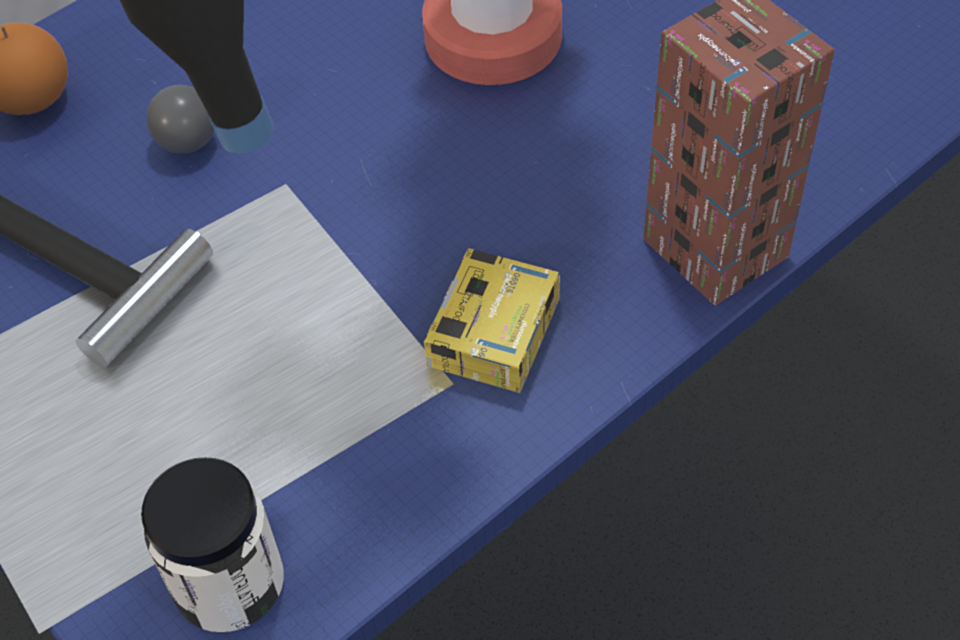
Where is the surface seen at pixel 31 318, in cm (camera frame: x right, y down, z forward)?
(-30.8, -0.1, 97.5)

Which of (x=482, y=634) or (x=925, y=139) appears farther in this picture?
(x=482, y=634)

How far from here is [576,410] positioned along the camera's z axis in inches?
36.03

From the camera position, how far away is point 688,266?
37.83 inches

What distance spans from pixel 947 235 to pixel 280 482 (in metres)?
1.185

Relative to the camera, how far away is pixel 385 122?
1.072 metres

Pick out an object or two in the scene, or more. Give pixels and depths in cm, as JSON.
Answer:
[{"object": "jar", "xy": [212, 544], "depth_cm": 75.7}, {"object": "box", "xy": [732, 141], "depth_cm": 83.6}]

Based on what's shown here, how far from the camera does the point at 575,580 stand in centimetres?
154.8

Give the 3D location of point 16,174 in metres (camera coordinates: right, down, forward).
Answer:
(-0.344, -0.108, 1.055)

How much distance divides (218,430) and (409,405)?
0.124 metres

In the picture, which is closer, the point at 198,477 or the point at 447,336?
the point at 198,477

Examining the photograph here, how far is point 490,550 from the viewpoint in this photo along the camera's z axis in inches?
61.92

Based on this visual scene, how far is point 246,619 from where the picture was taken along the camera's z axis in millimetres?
823

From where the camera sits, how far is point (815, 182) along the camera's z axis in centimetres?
102.1

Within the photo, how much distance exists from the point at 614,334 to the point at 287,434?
0.741ft

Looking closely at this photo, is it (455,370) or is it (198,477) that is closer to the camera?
(198,477)

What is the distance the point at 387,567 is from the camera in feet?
2.805
